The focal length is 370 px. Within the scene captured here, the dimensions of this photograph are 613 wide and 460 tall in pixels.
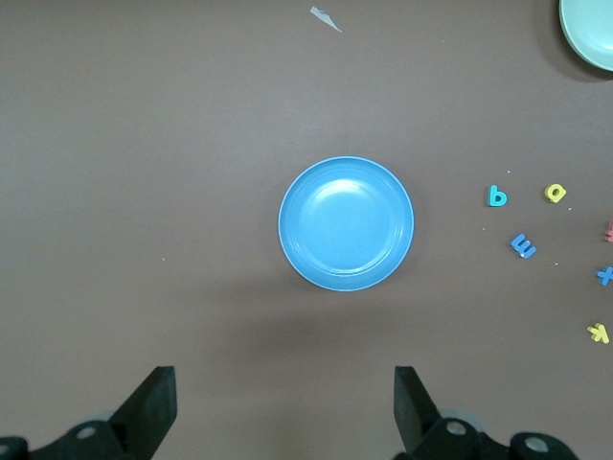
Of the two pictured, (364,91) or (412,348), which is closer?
(364,91)

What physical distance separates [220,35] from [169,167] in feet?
0.67

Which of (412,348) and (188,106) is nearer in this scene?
(188,106)

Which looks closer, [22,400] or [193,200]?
[193,200]

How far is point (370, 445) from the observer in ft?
2.00

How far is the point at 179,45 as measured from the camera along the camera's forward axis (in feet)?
1.74

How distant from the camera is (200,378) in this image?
0.59 m

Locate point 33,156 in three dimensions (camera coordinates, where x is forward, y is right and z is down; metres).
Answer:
(0.549, -0.413, -0.116)

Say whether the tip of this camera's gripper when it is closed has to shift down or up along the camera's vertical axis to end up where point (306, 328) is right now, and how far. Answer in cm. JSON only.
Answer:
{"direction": "down", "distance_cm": 8.5}

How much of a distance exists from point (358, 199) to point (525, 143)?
0.868 ft

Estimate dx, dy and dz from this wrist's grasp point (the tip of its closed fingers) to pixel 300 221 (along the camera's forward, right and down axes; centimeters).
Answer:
(38.7, -0.3, -8.1)

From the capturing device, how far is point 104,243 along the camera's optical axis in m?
0.56

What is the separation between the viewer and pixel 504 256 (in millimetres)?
572

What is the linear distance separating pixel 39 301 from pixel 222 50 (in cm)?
47.7

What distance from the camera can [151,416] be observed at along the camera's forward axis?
12.7cm

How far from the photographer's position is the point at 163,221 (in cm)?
56.2

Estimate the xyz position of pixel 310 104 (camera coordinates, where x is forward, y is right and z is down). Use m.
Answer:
(0.543, 0.002, -0.189)

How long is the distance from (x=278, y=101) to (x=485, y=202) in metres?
0.35

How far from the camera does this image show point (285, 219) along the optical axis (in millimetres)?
542

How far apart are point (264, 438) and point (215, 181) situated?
16.65 inches

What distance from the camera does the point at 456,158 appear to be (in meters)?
0.55

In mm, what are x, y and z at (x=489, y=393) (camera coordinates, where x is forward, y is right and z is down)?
(600, 294, 259)

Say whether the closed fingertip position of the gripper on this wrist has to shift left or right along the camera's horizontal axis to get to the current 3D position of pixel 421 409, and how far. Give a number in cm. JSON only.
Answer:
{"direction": "right", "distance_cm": 4.6}

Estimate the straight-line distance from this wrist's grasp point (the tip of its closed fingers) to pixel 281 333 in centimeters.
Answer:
43.2

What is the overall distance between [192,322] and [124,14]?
462 mm
